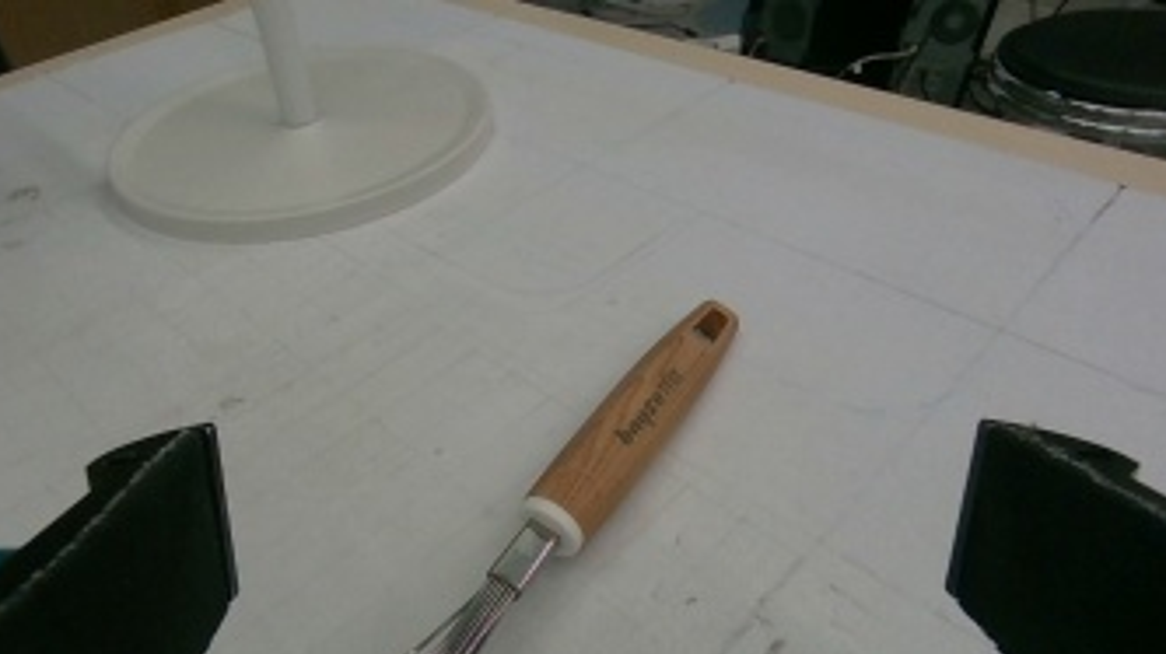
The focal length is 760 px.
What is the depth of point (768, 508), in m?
0.22
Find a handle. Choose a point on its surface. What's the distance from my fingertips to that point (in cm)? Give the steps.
Where the fingertips would meet: pixel (566, 463), depth ≈ 11.2 cm
Handle: pixel (575, 494), depth ≈ 20.5 cm
Ahead = object depth − fingertip depth = 20.5 − 11.2 = 9.3 cm
Right of the fingertips ≈ 1.0 cm
Down from the fingertips ≈ 1.4 cm
Total distance = √(ahead² + right² + down²) = √(9.3² + 1.0² + 1.4²) = 9.5 cm
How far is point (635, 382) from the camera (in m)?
0.23
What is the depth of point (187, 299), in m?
0.32
